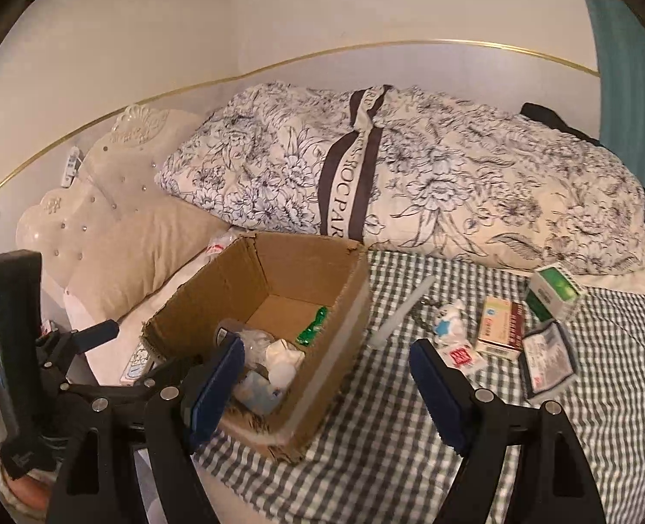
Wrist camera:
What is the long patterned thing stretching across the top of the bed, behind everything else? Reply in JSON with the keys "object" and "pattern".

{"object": "folded bedding", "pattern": "dark floral line drawings on a pale background"}

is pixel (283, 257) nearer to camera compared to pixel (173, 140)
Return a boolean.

true

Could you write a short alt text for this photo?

Black robot grippers reach over a bed holding an open cardboard box and scattered small items.

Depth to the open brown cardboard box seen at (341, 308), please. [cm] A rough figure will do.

28

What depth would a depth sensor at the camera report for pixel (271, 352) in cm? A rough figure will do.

36

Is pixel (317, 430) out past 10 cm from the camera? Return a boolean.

true

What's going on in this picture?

Two black gripper arms are positioned over a bed with a black-and-white checked cloth, where an open box holds a few items and several small packages lie beside it, with floral bedding and a tufted headboard behind.

